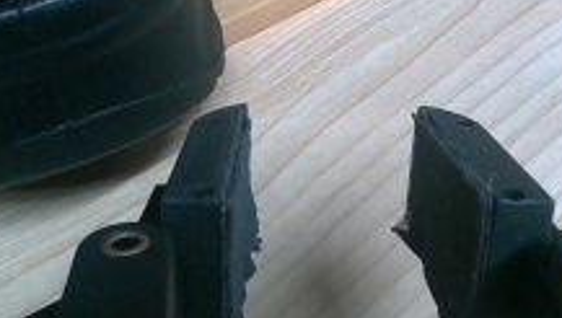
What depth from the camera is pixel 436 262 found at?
90 mm

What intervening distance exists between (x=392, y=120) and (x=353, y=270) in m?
0.046

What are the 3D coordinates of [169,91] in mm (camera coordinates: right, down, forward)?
(-24, -14, 118)

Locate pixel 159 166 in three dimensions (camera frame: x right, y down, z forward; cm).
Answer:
(-3.1, 0.2, 14.3)

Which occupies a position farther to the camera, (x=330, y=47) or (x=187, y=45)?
(x=330, y=47)

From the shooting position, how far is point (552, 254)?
0.071m

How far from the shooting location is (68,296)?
0.062 m

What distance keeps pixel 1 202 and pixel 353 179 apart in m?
0.086

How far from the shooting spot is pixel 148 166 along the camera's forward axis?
143 mm

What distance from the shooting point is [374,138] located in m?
0.150

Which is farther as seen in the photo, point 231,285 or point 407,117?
point 407,117

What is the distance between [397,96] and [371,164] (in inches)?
1.00

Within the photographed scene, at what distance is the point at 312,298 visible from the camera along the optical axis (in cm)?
12.3

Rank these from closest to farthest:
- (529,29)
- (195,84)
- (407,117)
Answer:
(195,84) → (407,117) → (529,29)

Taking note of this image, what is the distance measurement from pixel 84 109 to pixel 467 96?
4.13 inches

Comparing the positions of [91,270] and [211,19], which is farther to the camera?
[211,19]

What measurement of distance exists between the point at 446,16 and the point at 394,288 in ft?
0.318

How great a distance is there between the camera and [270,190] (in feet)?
0.458

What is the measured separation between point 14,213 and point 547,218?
116mm

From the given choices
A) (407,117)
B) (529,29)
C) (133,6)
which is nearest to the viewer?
(133,6)

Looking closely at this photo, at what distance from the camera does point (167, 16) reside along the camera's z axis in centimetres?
11.1

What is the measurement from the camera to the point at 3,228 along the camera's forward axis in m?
0.132

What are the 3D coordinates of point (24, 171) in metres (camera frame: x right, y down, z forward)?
(-0.050, 0.002, 0.110)
